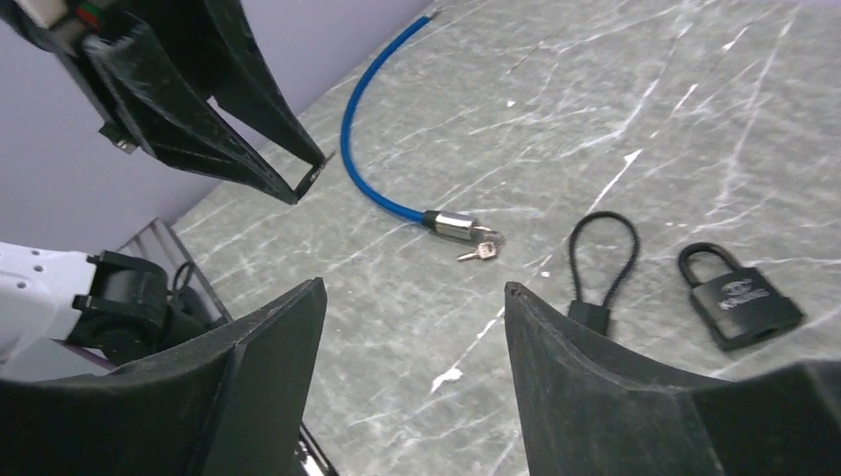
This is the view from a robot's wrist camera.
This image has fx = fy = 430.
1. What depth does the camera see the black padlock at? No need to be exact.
31 centimeters
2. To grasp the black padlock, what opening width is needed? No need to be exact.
6 centimeters
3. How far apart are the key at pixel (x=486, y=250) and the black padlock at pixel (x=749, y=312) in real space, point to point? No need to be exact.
22 centimeters
